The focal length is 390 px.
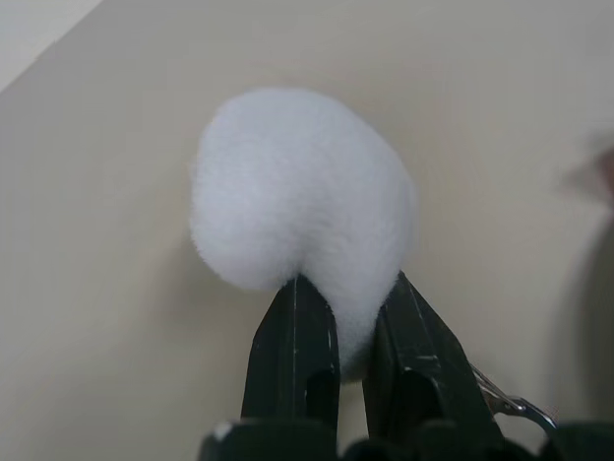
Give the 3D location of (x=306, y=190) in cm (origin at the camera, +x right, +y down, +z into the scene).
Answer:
(0.0, -0.7, 7.1)

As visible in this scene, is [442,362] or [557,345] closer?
[442,362]

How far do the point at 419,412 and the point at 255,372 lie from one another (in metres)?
0.027

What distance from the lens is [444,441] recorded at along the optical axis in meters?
0.054

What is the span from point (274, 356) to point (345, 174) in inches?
1.35

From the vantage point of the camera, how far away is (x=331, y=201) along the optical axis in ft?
0.232

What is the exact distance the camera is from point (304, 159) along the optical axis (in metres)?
0.073

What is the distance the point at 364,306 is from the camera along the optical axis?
70 millimetres

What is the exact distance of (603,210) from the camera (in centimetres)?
13.1

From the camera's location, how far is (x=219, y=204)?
0.248ft

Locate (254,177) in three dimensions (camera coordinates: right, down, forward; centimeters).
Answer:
(-1.0, -1.0, 7.3)

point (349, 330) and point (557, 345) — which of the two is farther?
point (557, 345)

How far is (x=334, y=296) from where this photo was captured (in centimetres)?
6.9

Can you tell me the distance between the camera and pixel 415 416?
0.202 ft

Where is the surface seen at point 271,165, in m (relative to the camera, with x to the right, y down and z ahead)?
(-0.007, -0.012, 0.073)

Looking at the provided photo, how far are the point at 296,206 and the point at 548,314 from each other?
0.310 ft

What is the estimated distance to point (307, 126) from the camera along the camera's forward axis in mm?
76

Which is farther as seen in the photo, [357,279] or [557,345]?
[557,345]

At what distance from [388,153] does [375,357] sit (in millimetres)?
41
